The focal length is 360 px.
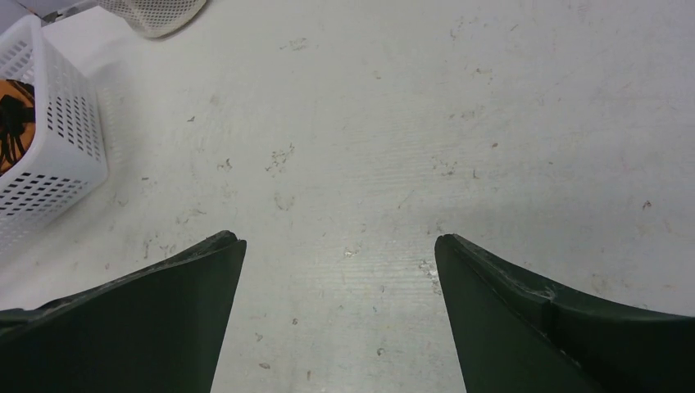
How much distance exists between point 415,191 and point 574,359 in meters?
0.238

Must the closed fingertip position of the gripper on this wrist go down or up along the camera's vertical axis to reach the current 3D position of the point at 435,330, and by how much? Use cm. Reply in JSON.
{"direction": "down", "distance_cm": 8.0}

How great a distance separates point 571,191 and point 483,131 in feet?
0.262

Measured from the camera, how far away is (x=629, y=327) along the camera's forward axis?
0.049 metres

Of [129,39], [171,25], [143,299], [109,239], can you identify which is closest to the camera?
[143,299]

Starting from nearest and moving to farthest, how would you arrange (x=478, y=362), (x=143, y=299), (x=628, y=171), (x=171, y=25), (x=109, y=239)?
(x=143, y=299) < (x=478, y=362) < (x=628, y=171) < (x=109, y=239) < (x=171, y=25)

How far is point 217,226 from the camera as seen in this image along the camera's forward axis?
365mm

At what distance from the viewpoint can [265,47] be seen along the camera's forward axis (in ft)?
1.396

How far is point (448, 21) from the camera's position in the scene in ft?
1.112

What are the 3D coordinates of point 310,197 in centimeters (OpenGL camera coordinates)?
(-3.2, -0.2, -33.4)

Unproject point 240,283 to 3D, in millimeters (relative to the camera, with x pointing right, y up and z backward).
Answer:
(-98, -82, -333)

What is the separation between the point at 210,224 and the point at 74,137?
202 millimetres

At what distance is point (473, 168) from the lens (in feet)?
0.937

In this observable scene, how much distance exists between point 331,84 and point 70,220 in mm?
390

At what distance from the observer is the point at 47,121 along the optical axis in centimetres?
36.4

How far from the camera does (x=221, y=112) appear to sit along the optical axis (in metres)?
0.418

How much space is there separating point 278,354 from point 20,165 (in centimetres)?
31.7

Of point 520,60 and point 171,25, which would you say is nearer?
point 520,60

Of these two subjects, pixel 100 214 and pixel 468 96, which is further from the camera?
pixel 100 214

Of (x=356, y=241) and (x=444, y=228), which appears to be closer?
(x=444, y=228)

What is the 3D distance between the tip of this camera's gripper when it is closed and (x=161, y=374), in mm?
80

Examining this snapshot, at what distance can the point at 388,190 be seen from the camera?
1.007ft

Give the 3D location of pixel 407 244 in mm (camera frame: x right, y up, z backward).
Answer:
(50, -39, -286)

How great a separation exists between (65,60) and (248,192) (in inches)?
13.79

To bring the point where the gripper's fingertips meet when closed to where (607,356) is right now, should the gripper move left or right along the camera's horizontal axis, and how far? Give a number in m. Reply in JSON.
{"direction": "right", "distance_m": 0.044}

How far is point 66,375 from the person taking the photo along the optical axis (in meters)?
0.058

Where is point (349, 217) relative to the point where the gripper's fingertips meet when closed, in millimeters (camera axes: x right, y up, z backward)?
(7, 0, -164)
